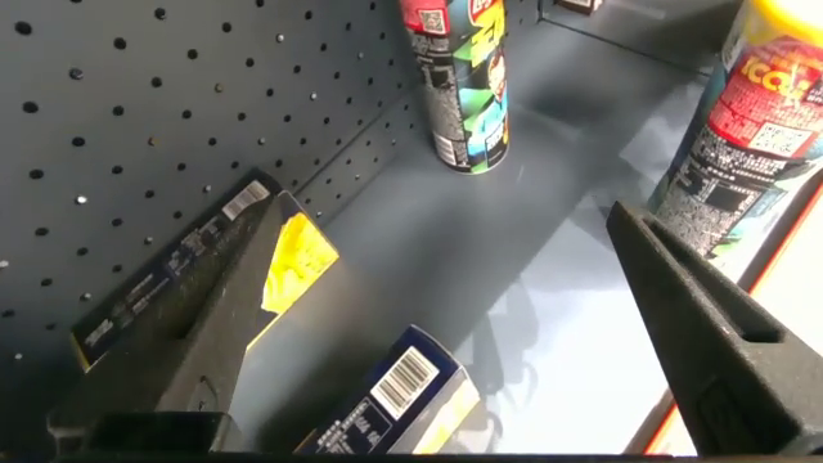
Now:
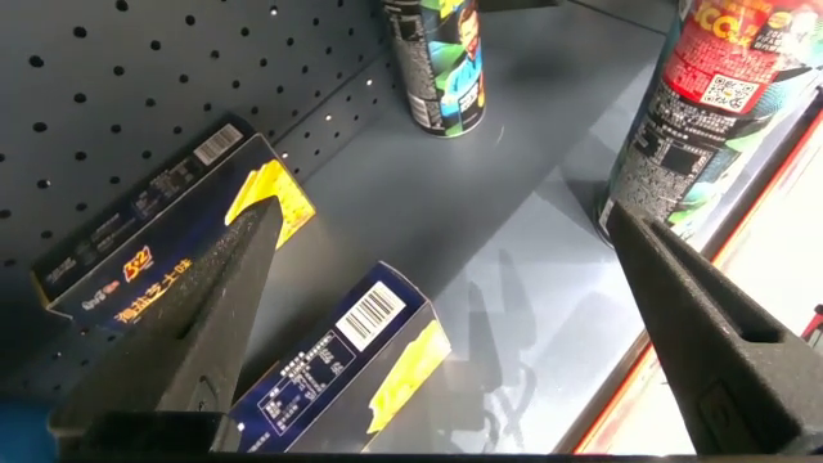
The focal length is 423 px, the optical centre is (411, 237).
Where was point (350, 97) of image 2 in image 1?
[370, 141]
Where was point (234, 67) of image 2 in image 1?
[259, 126]
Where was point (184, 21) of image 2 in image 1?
[213, 89]
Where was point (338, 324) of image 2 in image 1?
[373, 391]
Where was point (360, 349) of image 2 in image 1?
[396, 417]
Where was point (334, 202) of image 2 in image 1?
[357, 246]
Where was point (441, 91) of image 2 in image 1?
[469, 133]
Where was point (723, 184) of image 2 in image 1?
[771, 226]
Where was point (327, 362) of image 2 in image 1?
[363, 431]
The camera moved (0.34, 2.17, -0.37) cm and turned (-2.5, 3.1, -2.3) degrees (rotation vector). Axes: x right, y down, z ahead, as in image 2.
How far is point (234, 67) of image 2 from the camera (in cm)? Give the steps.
In image 1: (259, 126)
Lens distortion: small
With the camera's turn undone = (259, 126) rotated by (2.5, -3.1, 2.3) degrees = (236, 97)
Parallax in y = 97 - 67 = 30 px
Pixels from centre = 97 - 237 = -140 px
Depth = (focal length × move down - pixels from centre × move ahead) / parallax = (423 × 2.17 - (-140) × (-0.37)) / 30 = (917.91 - 51.8) / 30 = 866.11 / 30 = 28.9 cm
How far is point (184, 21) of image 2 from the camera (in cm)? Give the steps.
In image 1: (213, 89)
Lens distortion: small
With the camera's turn undone = (213, 89) rotated by (2.5, -3.1, 2.3) degrees = (187, 55)
Parallax in y = 55 - 21 = 34 px
Pixels from centre = 55 - 237 = -182 px
Depth = (focal length × move down - pixels from centre × move ahead) / parallax = (423 × 2.17 - (-182) × (-0.37)) / 34 = (917.91 - 67.34) / 34 = 850.57 / 34 = 25.0 cm
